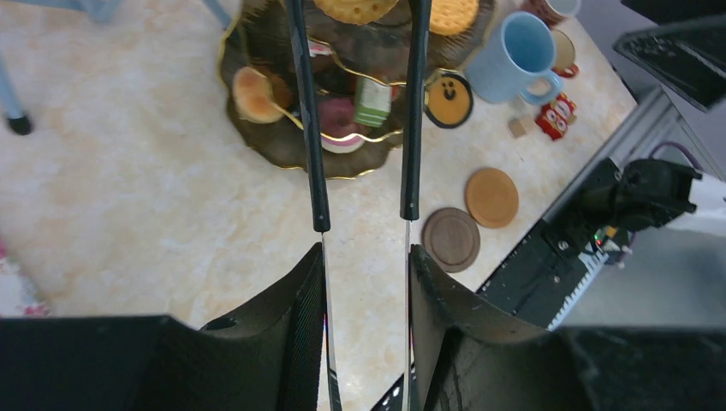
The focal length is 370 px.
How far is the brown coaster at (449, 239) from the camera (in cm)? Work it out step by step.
Actual size ≈ 8.8 cm
Edges: (432, 214), (472, 262)
Size in pixels = sqrt((472 - 432)^2 + (262 - 214)^2) = 62 px
Depth = focal length * actual size / size in pixels = 370 * 8.8 / 62 = 52.5 cm
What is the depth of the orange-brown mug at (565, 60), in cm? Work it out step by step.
Actual size ≈ 6.4 cm
Edges: (565, 34), (566, 77)
Size in pixels = sqrt((566 - 565)^2 + (77 - 34)^2) = 43 px
Depth = focal length * actual size / size in pixels = 370 * 6.4 / 43 = 55.1 cm
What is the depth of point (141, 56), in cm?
42.8
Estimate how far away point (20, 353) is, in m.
0.03
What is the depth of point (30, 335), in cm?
3.3
